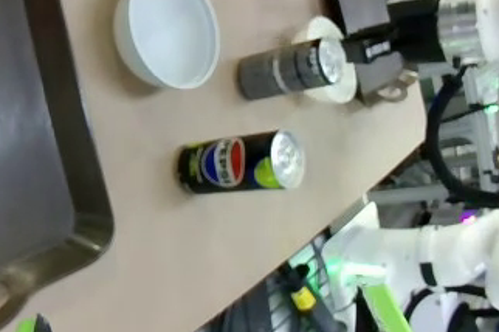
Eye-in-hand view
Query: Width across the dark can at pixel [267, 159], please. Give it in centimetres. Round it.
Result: Roughly 5 centimetres
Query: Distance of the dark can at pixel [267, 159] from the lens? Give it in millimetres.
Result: Roughly 460 millimetres
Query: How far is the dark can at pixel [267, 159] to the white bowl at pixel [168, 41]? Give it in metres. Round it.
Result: Roughly 0.16 metres
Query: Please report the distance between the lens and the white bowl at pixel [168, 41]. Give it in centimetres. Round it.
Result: Roughly 55 centimetres
